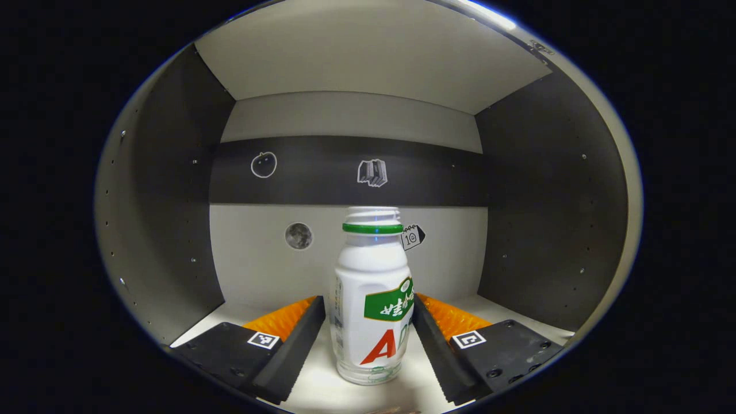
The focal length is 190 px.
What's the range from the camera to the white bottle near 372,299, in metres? 0.097 m
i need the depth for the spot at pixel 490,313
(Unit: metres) 0.222 m
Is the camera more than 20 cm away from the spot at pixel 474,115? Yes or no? yes
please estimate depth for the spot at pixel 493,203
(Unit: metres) 0.290 m
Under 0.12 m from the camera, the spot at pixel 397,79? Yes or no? no
